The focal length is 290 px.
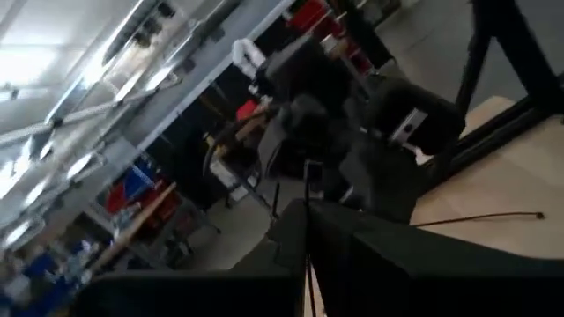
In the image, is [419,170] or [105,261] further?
[105,261]

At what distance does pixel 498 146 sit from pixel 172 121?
15.523 ft

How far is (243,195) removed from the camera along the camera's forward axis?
4425 millimetres

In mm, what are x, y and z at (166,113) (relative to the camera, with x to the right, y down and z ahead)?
(-1918, -787, 4671)

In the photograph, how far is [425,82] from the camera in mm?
2770

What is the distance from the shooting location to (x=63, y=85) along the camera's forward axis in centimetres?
348.7

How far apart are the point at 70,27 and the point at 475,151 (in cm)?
390.4

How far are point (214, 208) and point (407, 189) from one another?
490.3 centimetres

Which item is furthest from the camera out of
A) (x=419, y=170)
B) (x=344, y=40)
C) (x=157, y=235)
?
(x=157, y=235)

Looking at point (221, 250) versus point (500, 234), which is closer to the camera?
point (500, 234)

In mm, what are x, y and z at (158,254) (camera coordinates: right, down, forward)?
(-1444, 1080, 3262)

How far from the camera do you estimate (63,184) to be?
185.05 inches

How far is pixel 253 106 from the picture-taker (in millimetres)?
3344

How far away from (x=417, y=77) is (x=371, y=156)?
10.534ft

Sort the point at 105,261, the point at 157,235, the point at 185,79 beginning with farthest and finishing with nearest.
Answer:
the point at 185,79 → the point at 157,235 → the point at 105,261

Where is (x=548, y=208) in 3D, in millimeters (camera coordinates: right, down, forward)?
(382, 68, 407)

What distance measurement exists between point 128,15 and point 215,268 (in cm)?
312.1

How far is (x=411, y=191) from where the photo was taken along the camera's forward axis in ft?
0.633

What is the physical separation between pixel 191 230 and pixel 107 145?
207.1 cm

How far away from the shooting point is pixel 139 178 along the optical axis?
14.695ft

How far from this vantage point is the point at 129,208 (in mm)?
3994

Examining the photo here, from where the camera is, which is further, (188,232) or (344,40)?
(188,232)

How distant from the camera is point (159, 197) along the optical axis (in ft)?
12.538
